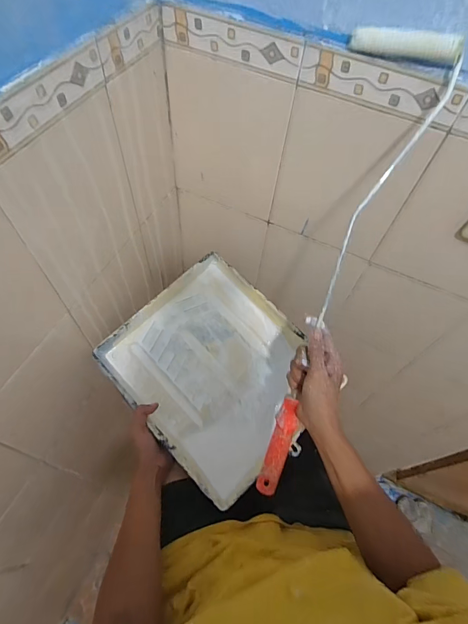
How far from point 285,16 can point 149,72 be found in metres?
0.197

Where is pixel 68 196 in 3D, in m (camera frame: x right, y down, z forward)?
(-0.209, -0.145, 0.456)

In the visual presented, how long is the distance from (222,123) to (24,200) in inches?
14.36

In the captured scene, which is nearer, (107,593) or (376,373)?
(107,593)

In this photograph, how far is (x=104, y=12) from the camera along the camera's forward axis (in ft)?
1.306

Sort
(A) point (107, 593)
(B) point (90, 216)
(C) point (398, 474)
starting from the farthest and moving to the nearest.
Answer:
(C) point (398, 474)
(B) point (90, 216)
(A) point (107, 593)

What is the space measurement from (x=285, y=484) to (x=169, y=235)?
1.725 feet

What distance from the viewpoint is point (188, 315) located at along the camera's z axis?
0.675m

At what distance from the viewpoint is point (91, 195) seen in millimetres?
494

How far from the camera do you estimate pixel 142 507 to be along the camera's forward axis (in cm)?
51.0

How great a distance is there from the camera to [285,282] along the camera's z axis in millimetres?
784

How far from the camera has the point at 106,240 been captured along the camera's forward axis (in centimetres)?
57.0

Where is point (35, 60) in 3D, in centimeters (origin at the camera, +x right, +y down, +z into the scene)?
(-19.5, -24.6, 35.3)

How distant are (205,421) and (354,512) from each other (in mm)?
276

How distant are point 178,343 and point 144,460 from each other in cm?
20.1

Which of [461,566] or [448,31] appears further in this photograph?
[461,566]

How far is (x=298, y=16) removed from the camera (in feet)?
1.405

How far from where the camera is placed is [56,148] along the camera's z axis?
1.344 feet

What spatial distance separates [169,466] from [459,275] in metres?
0.576

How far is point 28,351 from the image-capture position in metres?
0.506

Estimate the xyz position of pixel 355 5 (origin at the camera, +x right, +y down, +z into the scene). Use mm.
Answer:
(134, -340, 399)

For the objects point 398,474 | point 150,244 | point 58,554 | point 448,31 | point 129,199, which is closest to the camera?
point 448,31

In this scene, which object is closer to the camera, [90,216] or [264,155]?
[90,216]
